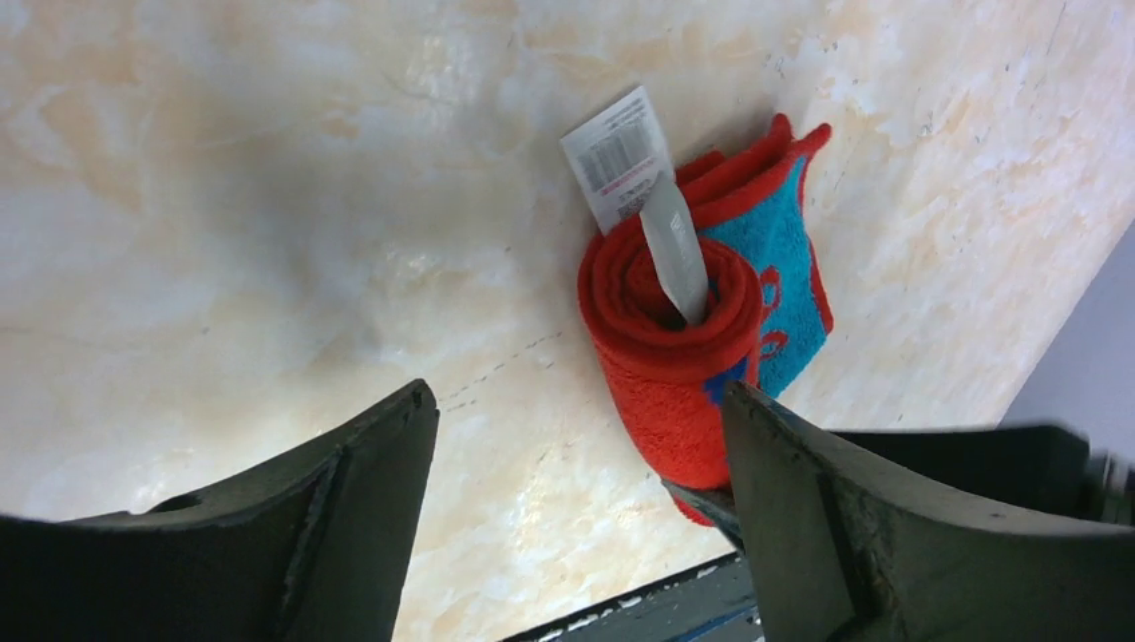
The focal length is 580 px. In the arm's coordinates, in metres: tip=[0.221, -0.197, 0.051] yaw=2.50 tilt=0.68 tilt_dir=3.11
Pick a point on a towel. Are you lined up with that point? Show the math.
Towel: pixel (668, 361)
Going straight down, the gripper lands at: (502, 328)
Error right in the image ≈ 0.029 m
Error up in the image ≈ 0.001 m
Image right, in the arm's axes = (cos(yaw), sin(yaw)) = (cos(2.50), sin(2.50)) = (-0.801, 0.598)
Image up, in the arm's axes = (-sin(yaw), cos(yaw)) = (-0.598, -0.801)
Move = error right × image right + error up × image up = 0.029 × (-0.801, 0.598) + 0.001 × (-0.598, -0.801) = (-0.024, 0.017) m
Goal = tip + move = (0.221, -0.197) + (-0.024, 0.017) = (0.197, -0.180) m
Length of the move = √((-0.024)² + 0.017²) = 0.029 m
Lined up (within 0.02 m)? 0.029 ≥ 0.02, so no
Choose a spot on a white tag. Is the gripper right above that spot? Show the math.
White tag: pixel (616, 150)
Going straight down, the gripper lands at: (502, 328)
Error right in the image ≈ 0.040 m
Error up in the image ≈ 0.050 m
Image right, in the arm's axes = (cos(yaw), sin(yaw)) = (cos(2.50), sin(2.50)) = (-0.801, 0.598)
Image up, in the arm's axes = (-sin(yaw), cos(yaw)) = (-0.598, -0.801)
Move = error right × image right + error up × image up = 0.040 × (-0.801, 0.598) + 0.050 × (-0.598, -0.801) = (-0.062, -0.016) m
Goal = tip + move = (0.221, -0.197) + (-0.062, -0.016) = (0.159, -0.213) m
Length of the move = √((-0.062)² + (-0.016)²) = 0.064 m
Lined up (within 0.02 m)? 0.064 ≥ 0.02, so no
